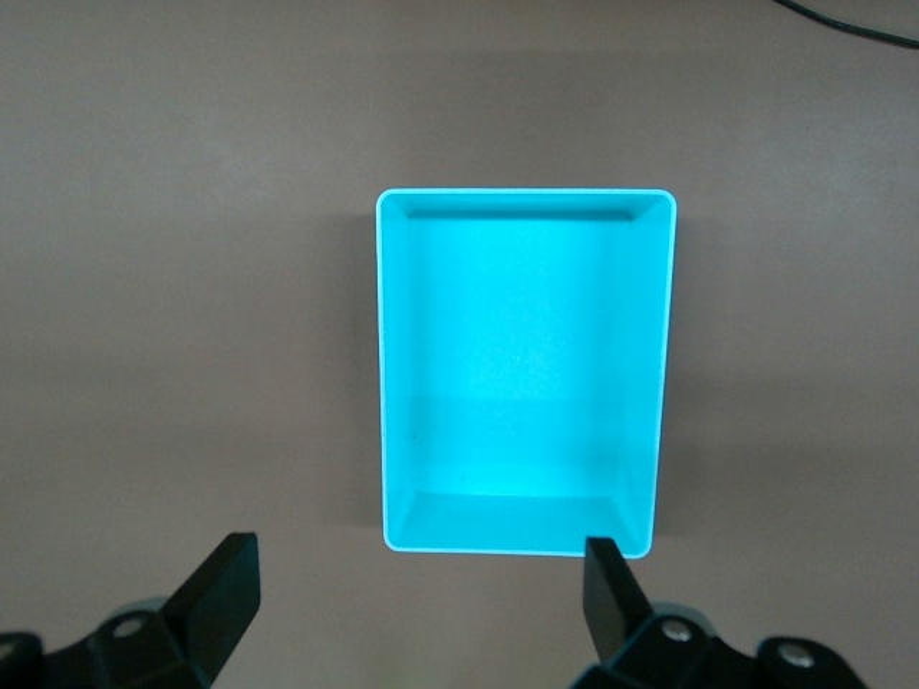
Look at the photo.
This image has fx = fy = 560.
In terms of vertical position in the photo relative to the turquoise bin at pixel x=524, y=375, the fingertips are further down.
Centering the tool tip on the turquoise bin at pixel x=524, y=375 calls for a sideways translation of 3.1 inches right.
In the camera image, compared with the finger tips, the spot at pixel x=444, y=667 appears lower.
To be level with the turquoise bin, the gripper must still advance 16.0 inches.
